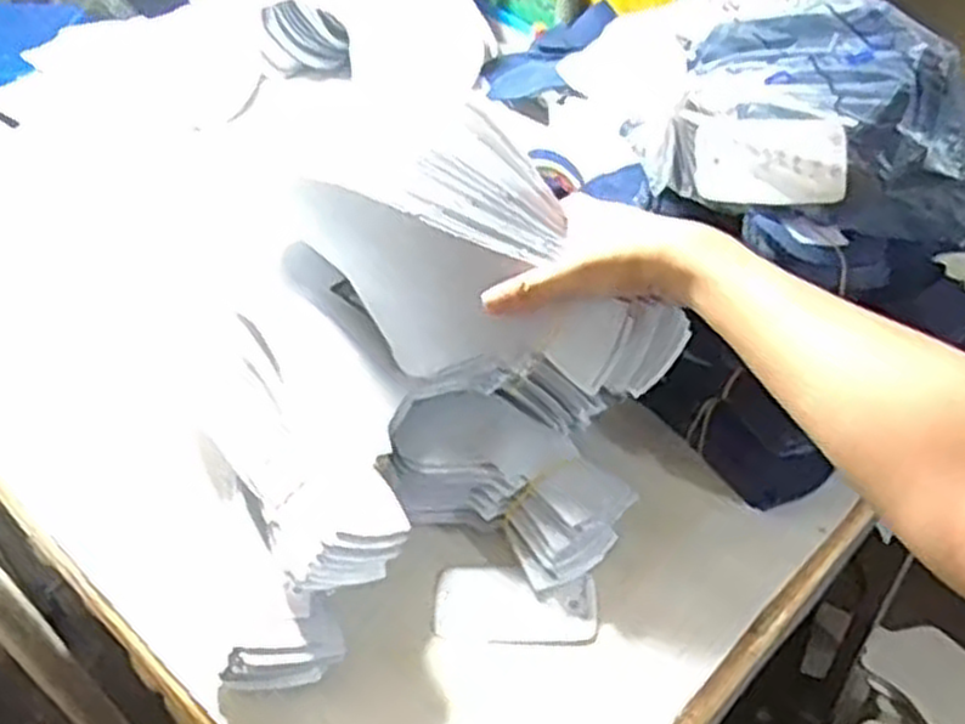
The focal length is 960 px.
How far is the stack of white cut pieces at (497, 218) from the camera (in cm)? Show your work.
Opposite edges: (348, 102), (635, 397)
Physical size ≈ 27.1 cm
Apparent size = √((635 − 348)² + (397 − 102)²) = 412 px
Distance = focal length × physical size ÷ apparent size = 960 × 27.1 ÷ 412 = 63.1 cm
